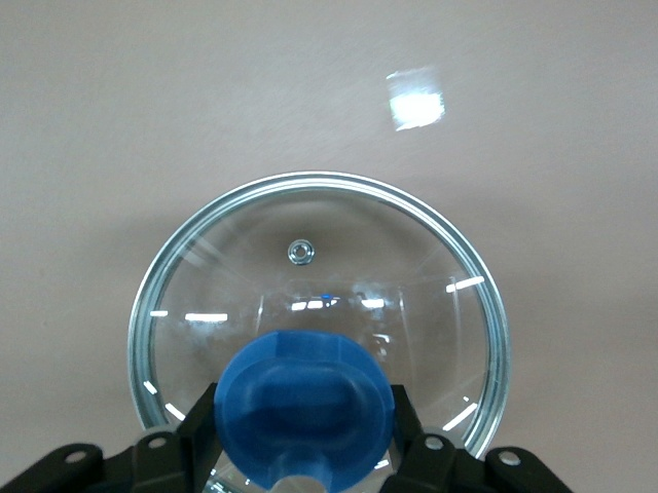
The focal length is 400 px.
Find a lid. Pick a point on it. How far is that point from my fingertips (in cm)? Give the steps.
Where the fingertips would meet: pixel (307, 401), depth ≈ 16.4 cm
Lid: pixel (327, 252), depth ≈ 22.9 cm
Ahead = object depth - fingertip depth = 22.9 - 16.4 = 6.5 cm
Right of the fingertips ≈ 0.8 cm
Down from the fingertips ≈ -6.2 cm
Total distance = √(ahead² + right² + down²) = √(6.5² + 0.8² + (-6.2)²) = 9.0 cm
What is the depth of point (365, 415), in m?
0.133
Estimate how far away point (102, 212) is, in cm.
22.5
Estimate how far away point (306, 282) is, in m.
0.231
